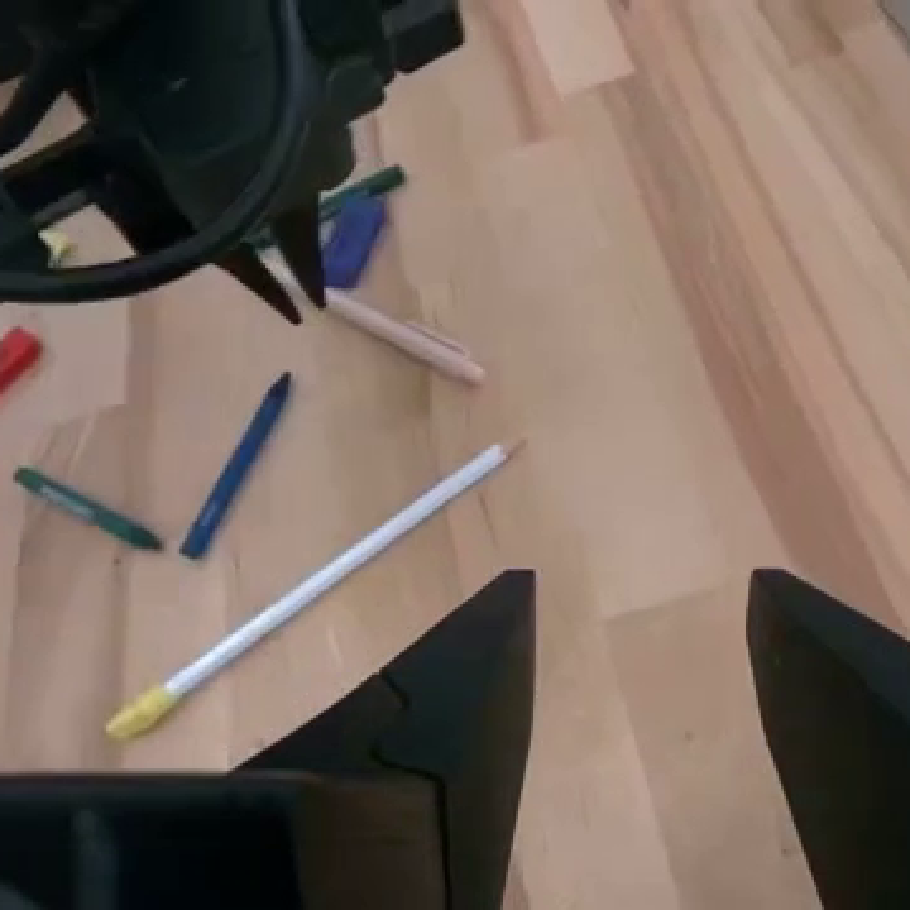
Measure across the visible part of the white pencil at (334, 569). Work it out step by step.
Real size ≈ 17.6 cm
Endpoints: (111, 737), (499, 446)
Size in the image = sqrt((499 - 111)^2 + (737 - 446)^2) = 485 px
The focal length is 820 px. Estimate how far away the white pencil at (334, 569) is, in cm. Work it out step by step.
Depth = focal length * real size / size in the image = 820 * 17.6 / 485 = 29.8 cm
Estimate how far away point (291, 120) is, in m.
0.20
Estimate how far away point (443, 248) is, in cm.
38.0
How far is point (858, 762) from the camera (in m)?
0.08
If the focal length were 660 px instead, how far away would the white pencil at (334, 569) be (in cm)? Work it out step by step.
Depth = focal length * real size / size in the image = 660 * 17.6 / 485 = 24.0 cm
